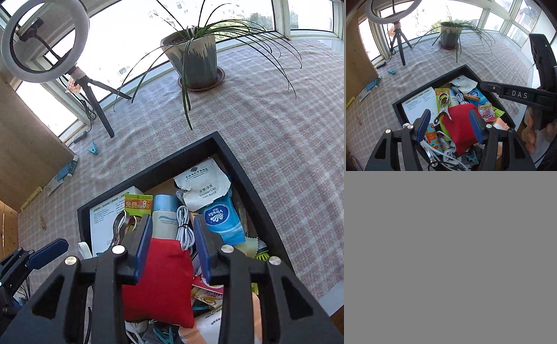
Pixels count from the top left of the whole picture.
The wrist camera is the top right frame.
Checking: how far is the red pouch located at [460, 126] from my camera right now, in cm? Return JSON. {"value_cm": 18.2}
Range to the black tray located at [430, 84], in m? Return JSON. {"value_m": 0.267}
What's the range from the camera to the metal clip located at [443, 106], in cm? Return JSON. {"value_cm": 22.7}
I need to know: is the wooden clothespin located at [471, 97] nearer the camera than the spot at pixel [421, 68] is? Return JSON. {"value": true}
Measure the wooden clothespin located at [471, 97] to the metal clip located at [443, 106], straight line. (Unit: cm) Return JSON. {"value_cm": 10.0}
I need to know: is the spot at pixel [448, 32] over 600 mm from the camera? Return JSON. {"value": false}
